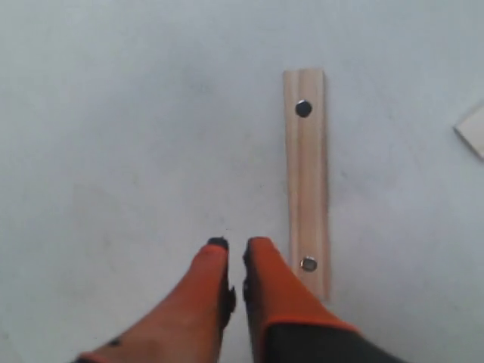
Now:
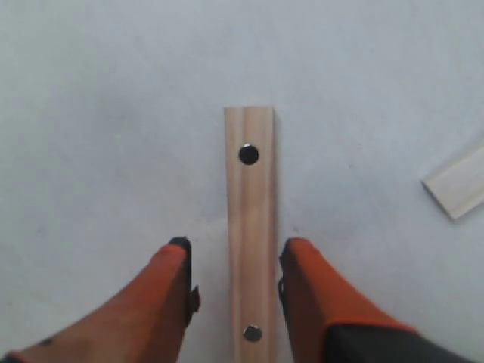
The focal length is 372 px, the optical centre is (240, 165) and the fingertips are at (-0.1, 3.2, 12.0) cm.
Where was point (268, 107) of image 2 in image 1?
[319, 69]
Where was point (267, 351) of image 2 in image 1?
[321, 277]
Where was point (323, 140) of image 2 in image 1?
[365, 95]
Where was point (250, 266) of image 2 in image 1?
[306, 206]
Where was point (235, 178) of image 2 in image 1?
[292, 129]
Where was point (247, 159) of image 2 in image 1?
[302, 112]
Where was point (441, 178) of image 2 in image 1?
[467, 122]
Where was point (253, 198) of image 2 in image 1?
[307, 145]
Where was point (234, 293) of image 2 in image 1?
[293, 230]
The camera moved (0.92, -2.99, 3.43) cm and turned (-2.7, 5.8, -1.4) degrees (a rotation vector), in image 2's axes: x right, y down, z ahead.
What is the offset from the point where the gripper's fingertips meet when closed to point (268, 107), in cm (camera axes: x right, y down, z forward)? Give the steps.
In image 1: (319, 69)
Lens distortion: small
With the camera's turn undone = (319, 69) rotated by (2.7, -5.8, 1.4) degrees = (284, 53)
Disparity in y = 53 - 107 = -54 px
Pixels from centre = 53 - 165 = -112 px
Depth = (focal length * move down - pixels from centre * move ahead) / disparity = (372 * (-2.99) - (-112) * 3.43) / (-54) = (-1112.28 - (-384.16)) / (-54) = -728.12 / (-54) = 13.5 cm
Right of the camera = (x - centre x) * depth / focal length = (268 - 240) * 13.5 / 372 = 1.0 cm
Down from the camera = (y - centre y) * depth / focal length = (107 - 165) * 13.5 / 372 = -2.1 cm
Offset = (right, down, depth) - fingertips = (1.0, -2.1, 13.5) - (-0.1, 3.2, 12.0) = (1.1, -5.3, 1.5) cm
Between the fingers? no
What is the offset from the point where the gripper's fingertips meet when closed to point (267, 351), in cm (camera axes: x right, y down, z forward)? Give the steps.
In image 1: (321, 277)
Lens distortion: small
With the camera's turn undone = (321, 277) rotated by (2.7, -5.8, 1.4) degrees = (279, 258)
Disparity in y = 258 - 351 = -93 px
Pixels from centre = 258 - 165 = 93 px
Depth = (focal length * move down - pixels from centre * move ahead) / disparity = (372 * (-2.99) - 93 * 3.43) / (-93) = (-1112.28 - 318.99) / (-93) = -1431.27 / (-93) = 15.4 cm
Right of the camera = (x - centre x) * depth / focal length = (267 - 240) * 15.4 / 372 = 1.1 cm
Down from the camera = (y - centre y) * depth / focal length = (351 - 165) * 15.4 / 372 = 7.7 cm
Offset = (right, down, depth) - fingertips = (1.1, 7.7, 15.4) - (-0.1, 3.2, 12.0) = (1.2, 4.5, 3.4) cm
Between the fingers? no
